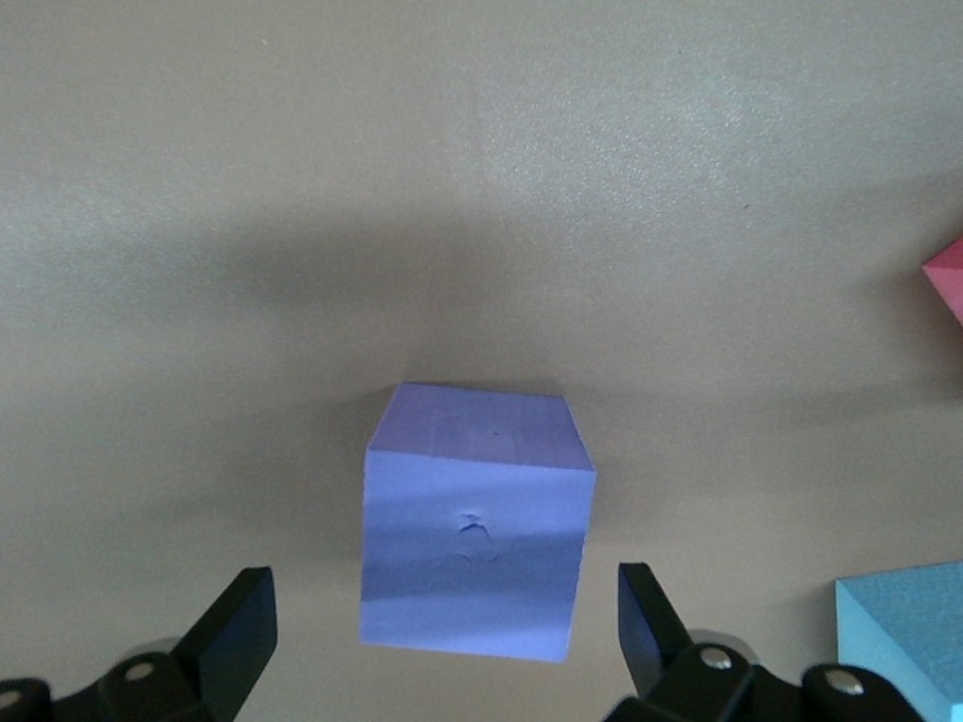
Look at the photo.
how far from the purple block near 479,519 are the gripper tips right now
2.4 centimetres.
